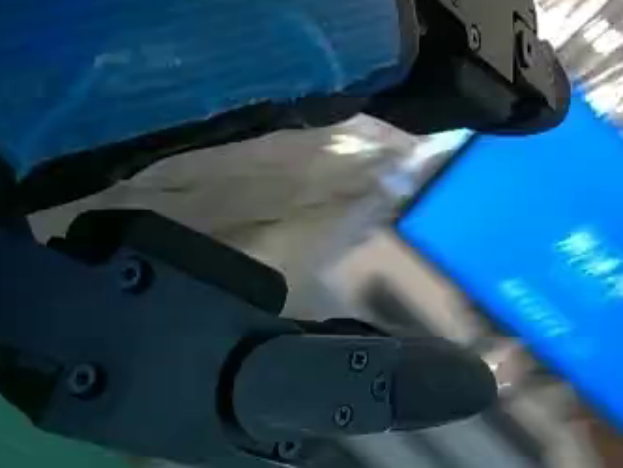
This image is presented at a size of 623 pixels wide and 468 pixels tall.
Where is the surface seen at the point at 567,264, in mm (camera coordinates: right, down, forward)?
(395, 47, 1092)

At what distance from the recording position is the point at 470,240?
1106 millimetres

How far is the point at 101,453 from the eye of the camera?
455 mm

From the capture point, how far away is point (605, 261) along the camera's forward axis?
1085 mm

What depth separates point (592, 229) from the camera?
3.557ft

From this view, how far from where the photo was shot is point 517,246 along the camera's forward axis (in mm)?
1098

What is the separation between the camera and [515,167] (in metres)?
1.09

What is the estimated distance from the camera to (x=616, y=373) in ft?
3.56

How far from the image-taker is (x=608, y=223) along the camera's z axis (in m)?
1.08

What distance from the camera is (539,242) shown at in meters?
1.09
